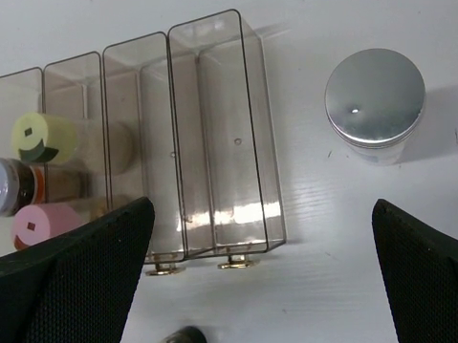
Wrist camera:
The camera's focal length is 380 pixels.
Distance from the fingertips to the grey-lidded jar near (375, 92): 109 millimetres.
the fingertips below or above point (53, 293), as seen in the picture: Above.
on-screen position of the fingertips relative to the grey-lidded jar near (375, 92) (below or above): Below.
